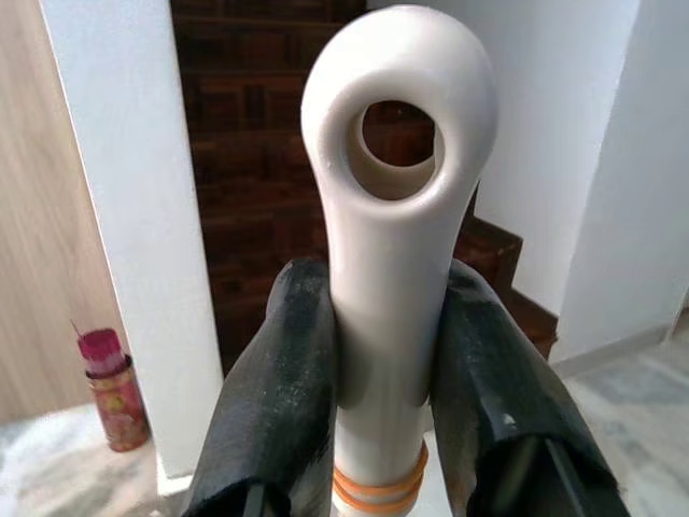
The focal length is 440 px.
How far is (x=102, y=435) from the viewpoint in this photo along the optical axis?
1.095m

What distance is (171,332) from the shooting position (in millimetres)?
749

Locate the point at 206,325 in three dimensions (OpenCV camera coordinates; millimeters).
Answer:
(-246, 118, 768)

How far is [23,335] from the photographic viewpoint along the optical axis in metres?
1.048

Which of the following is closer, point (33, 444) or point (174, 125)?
point (174, 125)

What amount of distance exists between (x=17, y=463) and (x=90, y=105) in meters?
0.912

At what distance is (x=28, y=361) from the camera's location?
1078 mm

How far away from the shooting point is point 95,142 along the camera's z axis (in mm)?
589

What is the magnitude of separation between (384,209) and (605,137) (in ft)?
3.667

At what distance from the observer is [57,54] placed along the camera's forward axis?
1.752 ft

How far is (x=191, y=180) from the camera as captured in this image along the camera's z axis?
0.659m

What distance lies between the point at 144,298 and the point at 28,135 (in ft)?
1.605

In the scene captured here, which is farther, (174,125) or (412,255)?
(174,125)

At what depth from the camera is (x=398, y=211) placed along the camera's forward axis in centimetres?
6.3

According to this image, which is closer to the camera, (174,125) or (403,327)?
(403,327)

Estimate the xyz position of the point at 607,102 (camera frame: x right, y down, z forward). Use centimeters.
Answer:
(54.8, -32.7, 92.2)

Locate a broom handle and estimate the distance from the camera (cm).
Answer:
[392,215], 6.3 cm

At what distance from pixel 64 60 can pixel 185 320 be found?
0.413 m
